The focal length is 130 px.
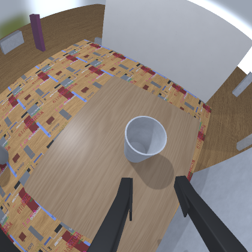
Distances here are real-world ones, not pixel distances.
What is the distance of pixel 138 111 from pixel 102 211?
0.978 ft

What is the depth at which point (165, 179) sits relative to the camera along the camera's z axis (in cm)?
31.4

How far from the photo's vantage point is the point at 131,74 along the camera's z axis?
0.493 metres

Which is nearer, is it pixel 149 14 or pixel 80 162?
pixel 80 162

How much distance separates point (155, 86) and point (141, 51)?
31.5 cm

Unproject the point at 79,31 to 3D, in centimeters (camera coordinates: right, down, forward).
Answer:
(-95.4, -187.0, 207.8)

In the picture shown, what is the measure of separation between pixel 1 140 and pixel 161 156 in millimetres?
491

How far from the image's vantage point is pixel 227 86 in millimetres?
1947

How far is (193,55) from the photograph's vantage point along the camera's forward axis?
0.507m

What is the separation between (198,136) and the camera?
398 mm

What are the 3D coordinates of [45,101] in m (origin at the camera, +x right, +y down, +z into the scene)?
(-0.261, -0.078, 0.375)

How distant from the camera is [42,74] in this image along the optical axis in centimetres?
43.3

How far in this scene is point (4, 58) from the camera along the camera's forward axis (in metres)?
1.480

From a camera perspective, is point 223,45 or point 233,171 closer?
point 223,45

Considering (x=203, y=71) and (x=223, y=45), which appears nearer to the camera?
(x=223, y=45)

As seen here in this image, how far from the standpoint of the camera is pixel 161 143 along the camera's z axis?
0.262m

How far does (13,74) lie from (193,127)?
86.08 inches
